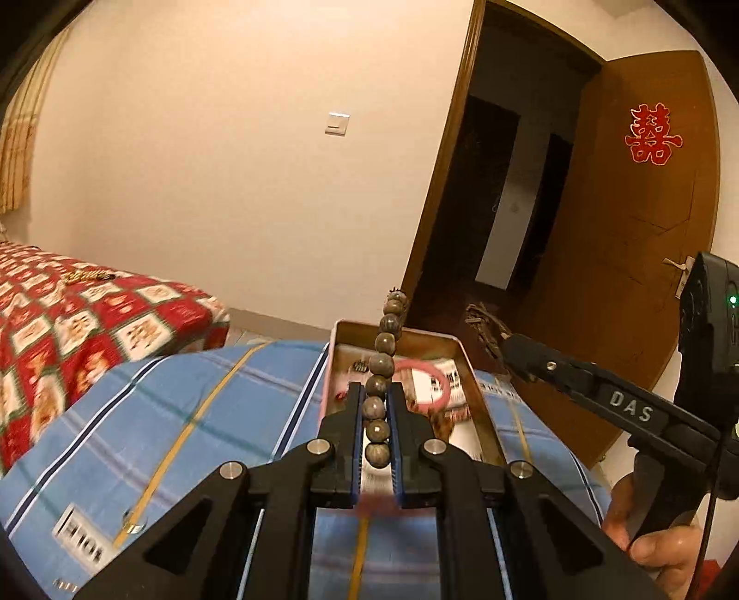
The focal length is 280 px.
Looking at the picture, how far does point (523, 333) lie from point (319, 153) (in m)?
1.428

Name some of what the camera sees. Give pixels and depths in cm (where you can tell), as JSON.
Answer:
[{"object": "open wooden door", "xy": [647, 222]}, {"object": "bed", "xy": [83, 319]}, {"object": "pink ring-shaped bangle", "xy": [427, 383]}, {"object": "light switch", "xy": [337, 123], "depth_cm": 94.9}, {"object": "open metal tin", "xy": [467, 365], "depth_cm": 29.2}, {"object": "blue plaid cloth", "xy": [194, 406], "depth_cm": 20.2}]

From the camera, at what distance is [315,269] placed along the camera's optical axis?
4.028 ft

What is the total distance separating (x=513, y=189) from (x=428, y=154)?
2017 millimetres

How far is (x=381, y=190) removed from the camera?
1.083 meters

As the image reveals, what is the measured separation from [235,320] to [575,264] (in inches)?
67.79

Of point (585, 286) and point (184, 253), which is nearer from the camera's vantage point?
point (585, 286)

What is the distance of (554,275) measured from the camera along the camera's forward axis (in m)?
1.285

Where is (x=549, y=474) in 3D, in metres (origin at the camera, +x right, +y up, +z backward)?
(0.176, -0.155, -0.211)

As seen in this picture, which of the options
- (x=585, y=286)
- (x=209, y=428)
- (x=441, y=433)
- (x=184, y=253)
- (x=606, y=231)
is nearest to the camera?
(x=209, y=428)

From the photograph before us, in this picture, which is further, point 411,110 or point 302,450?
point 411,110

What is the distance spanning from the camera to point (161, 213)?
104.9 cm

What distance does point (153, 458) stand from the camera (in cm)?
14.7

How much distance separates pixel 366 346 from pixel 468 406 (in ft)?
0.440

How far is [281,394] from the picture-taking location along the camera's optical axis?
0.250 meters

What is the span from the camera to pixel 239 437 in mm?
196

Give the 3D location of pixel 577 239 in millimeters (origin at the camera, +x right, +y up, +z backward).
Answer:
(1017, 392, -1103)

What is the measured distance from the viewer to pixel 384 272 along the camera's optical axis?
1245 millimetres
